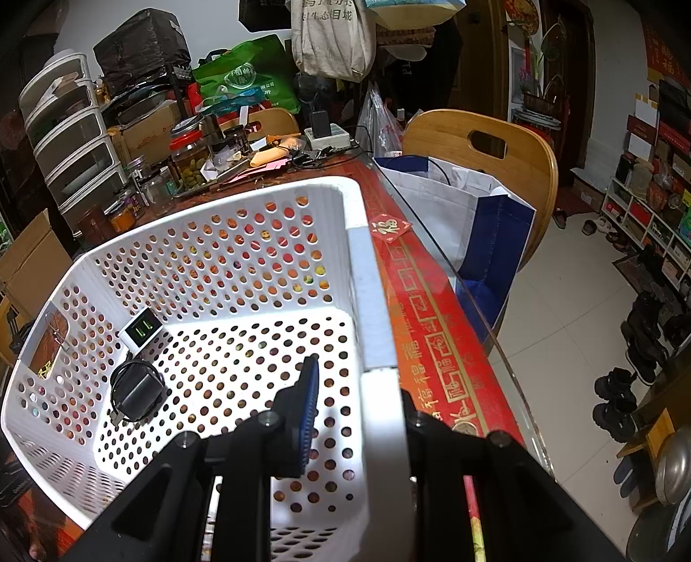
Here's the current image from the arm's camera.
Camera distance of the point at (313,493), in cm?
Approx. 14.8 cm.
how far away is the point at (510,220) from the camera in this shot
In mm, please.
Approx. 426 mm.
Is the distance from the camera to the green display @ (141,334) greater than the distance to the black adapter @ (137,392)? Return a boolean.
True
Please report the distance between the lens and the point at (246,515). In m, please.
Approx. 0.043 m.
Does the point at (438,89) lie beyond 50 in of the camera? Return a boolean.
False
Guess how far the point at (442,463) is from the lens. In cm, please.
Approx. 6.0 cm.
